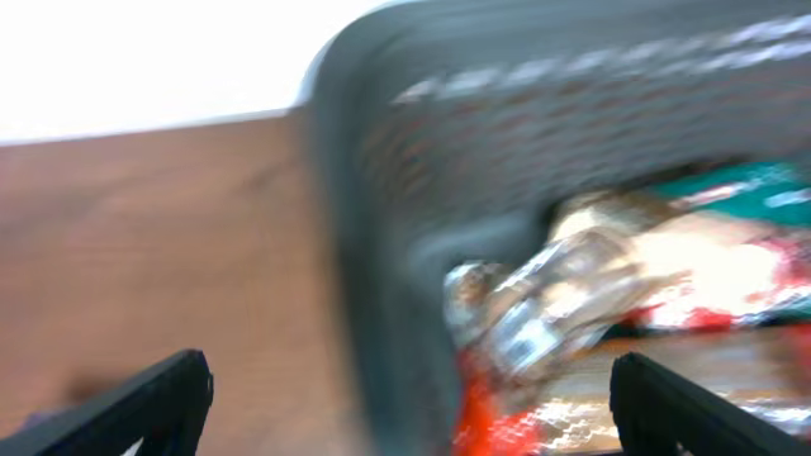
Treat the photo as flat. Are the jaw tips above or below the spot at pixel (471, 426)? above
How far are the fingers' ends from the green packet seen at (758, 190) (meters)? 0.396
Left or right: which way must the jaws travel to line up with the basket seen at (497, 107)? right
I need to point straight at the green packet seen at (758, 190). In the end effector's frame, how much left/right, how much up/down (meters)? right by 0.298, down by 0.051
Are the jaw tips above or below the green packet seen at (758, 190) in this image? below
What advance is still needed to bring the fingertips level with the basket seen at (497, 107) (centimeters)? 21.0
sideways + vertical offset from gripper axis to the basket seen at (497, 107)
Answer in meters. right by 0.059, up by 0.025
